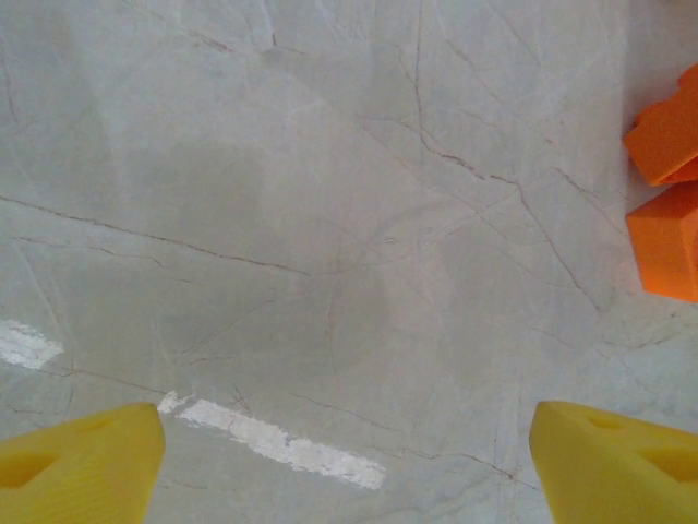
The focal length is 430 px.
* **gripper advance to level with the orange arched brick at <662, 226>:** 61mm
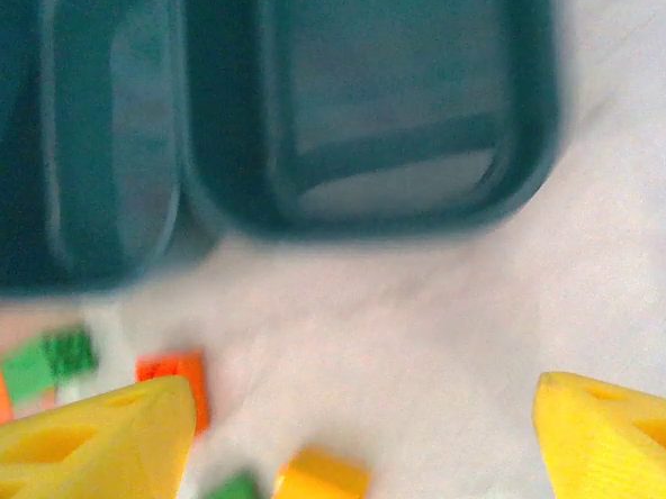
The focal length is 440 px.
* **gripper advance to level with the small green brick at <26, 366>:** 133mm
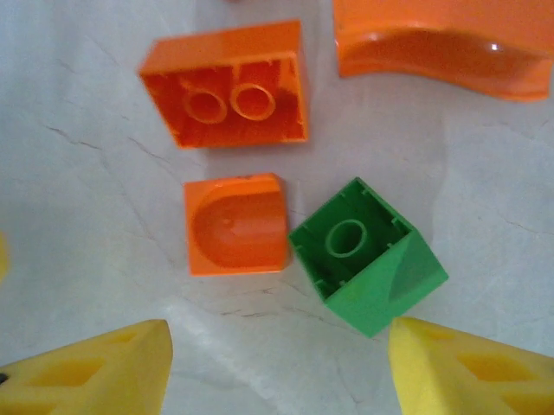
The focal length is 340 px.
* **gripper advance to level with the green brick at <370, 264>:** 6mm
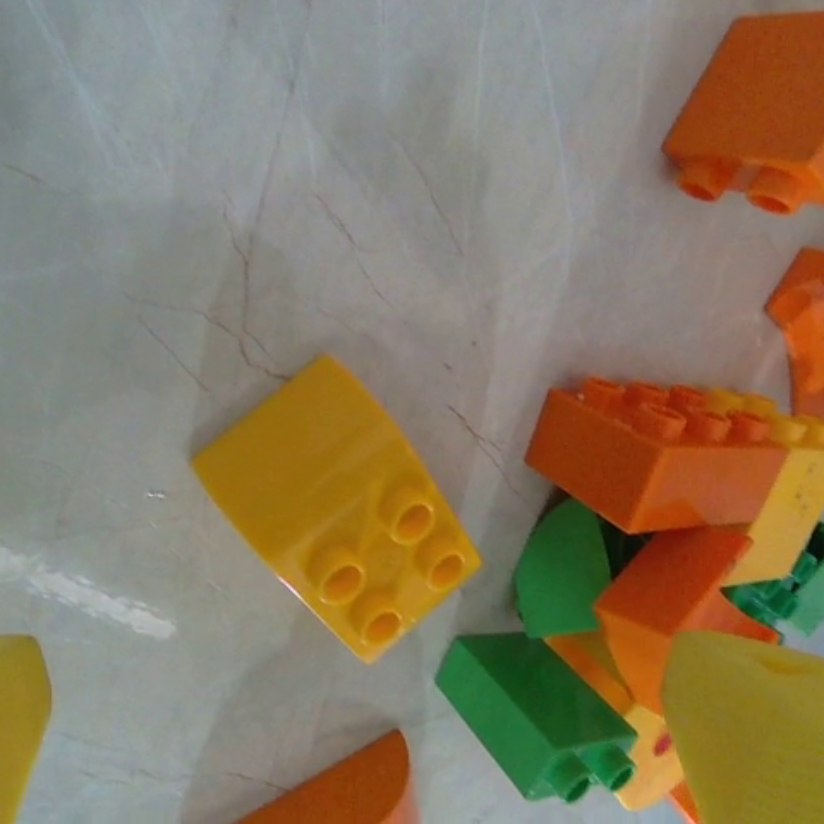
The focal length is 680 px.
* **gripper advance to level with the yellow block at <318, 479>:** 29mm
